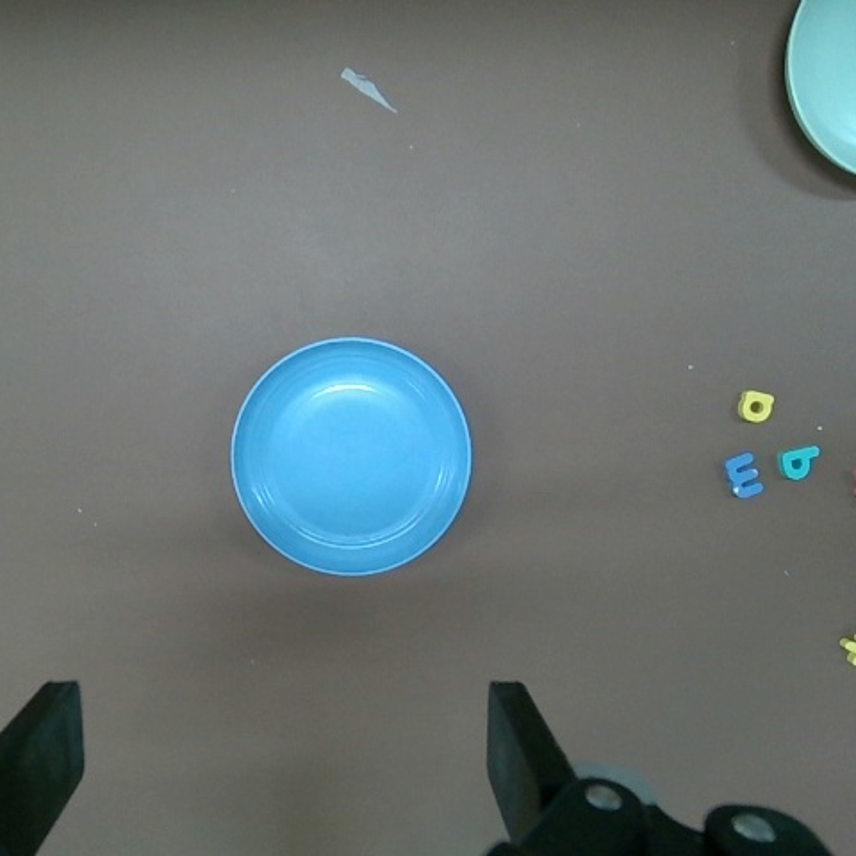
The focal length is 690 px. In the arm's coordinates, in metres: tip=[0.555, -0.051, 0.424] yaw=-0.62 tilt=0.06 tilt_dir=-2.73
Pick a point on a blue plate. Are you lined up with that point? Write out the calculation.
Blue plate: pixel (350, 455)
Where the gripper would land: (333, 440)
Error right in the image ≈ 0.014 m
Error up in the image ≈ -0.013 m
Image right, in the arm's axes = (cos(yaw), sin(yaw)) = (cos(-0.62), sin(-0.62)) = (0.814, -0.581)
Image up, in the arm's axes = (-sin(yaw), cos(yaw)) = (0.581, 0.814)
Move = error right × image right + error up × image up = 0.014 × (0.814, -0.581) + (-0.013) × (0.581, 0.814) = (0.004, -0.019) m
New position = tip + move = (0.555, -0.051) + (0.004, -0.019) = (0.559, -0.070) m
Distance to move = √(0.004² + (-0.019)²) = 0.019 m
Lined up (within 0.02 m)? 0.019 < 0.02, so yes
